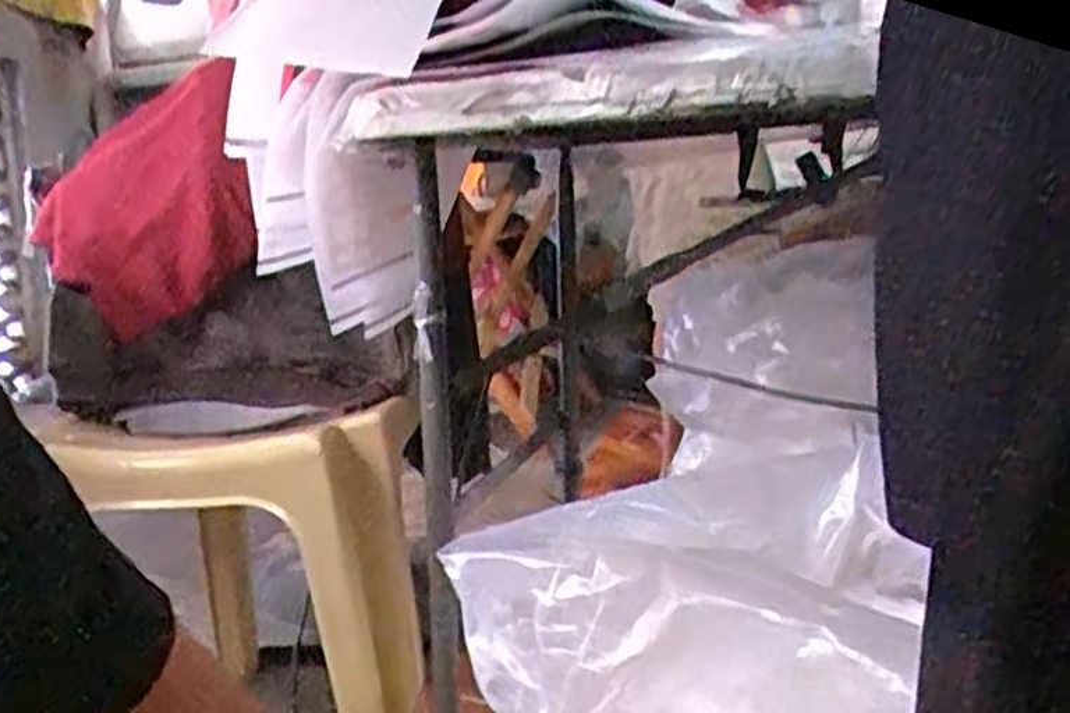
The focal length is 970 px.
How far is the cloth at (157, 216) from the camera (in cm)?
123.7
